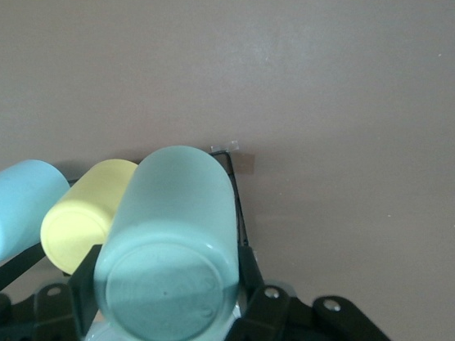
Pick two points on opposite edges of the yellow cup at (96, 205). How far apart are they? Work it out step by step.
Real size: about 9.6 cm
Opposite edges: (47, 255), (136, 166)
Size in pixels = sqrt((136 - 47)^2 + (255 - 166)^2) = 126 px
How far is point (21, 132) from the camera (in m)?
0.38
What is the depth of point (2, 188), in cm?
24.3
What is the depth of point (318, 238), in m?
0.36
